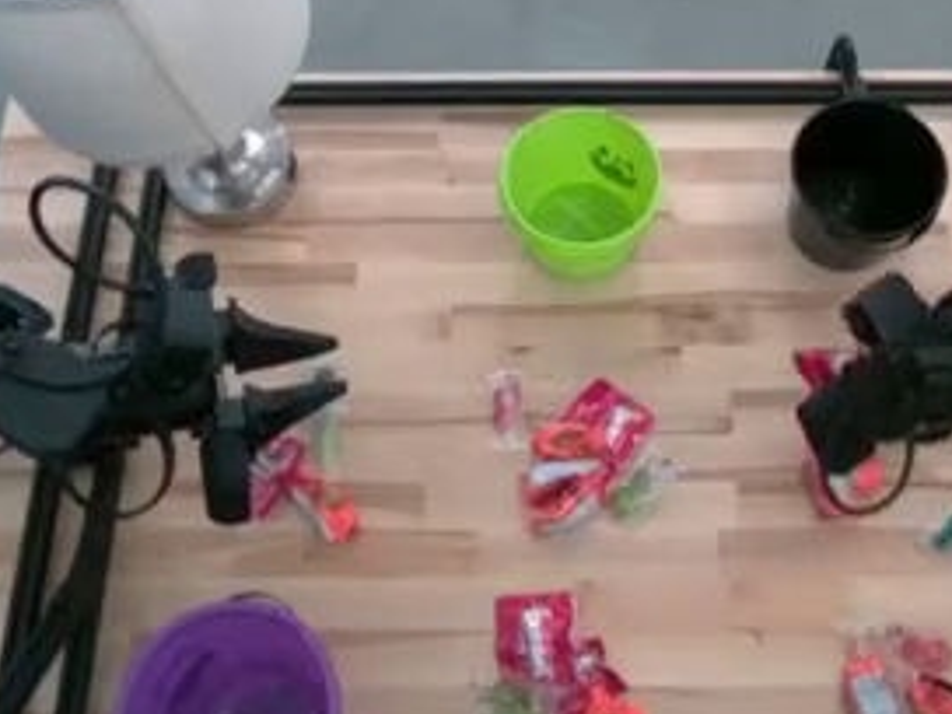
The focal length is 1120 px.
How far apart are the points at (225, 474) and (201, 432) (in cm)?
7.9
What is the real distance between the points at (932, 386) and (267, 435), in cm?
43.2
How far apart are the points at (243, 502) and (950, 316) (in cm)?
54.7
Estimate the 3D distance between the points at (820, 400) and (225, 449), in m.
0.42
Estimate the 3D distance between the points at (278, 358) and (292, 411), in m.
0.05
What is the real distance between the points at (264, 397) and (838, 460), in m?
0.41
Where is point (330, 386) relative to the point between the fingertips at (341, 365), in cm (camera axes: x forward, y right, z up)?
-2.1, -0.3, -1.2
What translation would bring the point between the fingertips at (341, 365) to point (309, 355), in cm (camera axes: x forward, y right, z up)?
0.8, -2.3, 0.6
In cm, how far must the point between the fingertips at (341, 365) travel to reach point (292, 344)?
3.6
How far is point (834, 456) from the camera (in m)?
0.81
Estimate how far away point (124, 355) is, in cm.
70.7
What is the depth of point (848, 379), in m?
0.86
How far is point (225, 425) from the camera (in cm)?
70.1
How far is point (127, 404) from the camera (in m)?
0.69
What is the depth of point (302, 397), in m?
0.74
